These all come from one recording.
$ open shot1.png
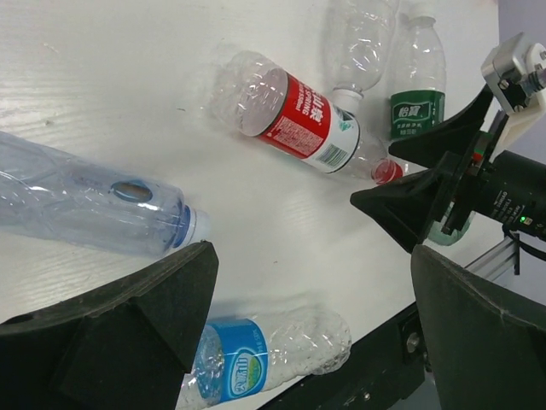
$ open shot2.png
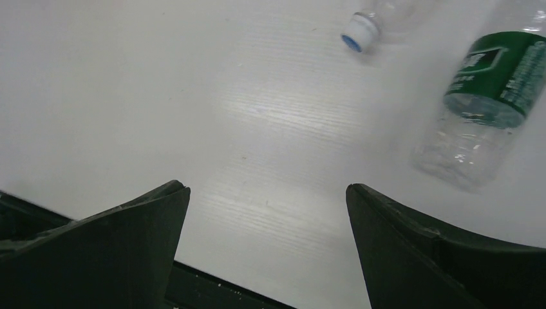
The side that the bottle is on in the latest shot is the right.
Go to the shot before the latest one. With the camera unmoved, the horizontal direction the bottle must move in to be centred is right.
